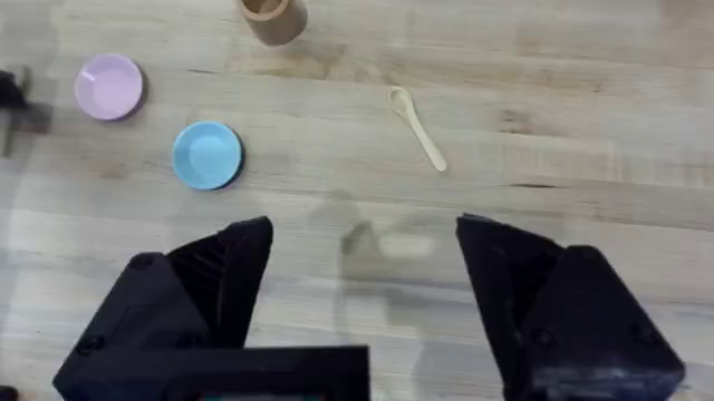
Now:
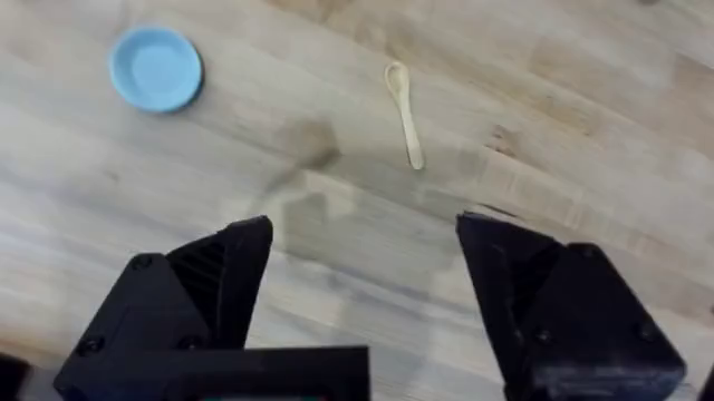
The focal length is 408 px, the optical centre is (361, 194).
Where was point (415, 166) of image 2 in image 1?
[439, 168]
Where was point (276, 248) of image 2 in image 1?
[336, 276]
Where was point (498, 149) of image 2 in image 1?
[513, 131]
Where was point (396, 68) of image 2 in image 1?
[397, 92]
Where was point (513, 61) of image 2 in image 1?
[499, 52]
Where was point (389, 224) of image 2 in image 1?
[432, 227]
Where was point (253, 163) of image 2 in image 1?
[299, 206]
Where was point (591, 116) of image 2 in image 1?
[594, 74]
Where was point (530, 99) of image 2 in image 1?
[527, 78]
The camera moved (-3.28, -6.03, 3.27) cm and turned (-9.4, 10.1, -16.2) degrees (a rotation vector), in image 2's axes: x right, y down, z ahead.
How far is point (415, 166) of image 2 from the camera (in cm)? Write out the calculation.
In image 1: (439, 168)
Lens distortion: small
With the camera's turn undone = (439, 168) rotated by (9.4, -10.1, 16.2) degrees = (381, 114)
Disparity in y = 114 - 166 = -52 px
Pixels from centre = 114 - 194 = -80 px
Depth = (focal length * move down - pixels from centre * move ahead) / disparity = (408 * (-6.03) - (-80) * 3.27) / (-52) = (-2460.24 - (-261.6)) / (-52) = -2198.64 / (-52) = 42.3 cm
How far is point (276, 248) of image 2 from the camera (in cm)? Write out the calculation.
In image 1: (336, 276)
Lens distortion: small
With the camera's turn undone = (336, 276) rotated by (9.4, -10.1, 16.2) degrees = (251, 190)
Disparity in y = 190 - 248 = -58 px
Pixels from centre = 190 - 194 = -4 px
Depth = (focal length * move down - pixels from centre * move ahead) / disparity = (408 * (-6.03) - (-4) * 3.27) / (-58) = (-2460.24 - (-13.08)) / (-58) = -2447.16 / (-58) = 42.2 cm
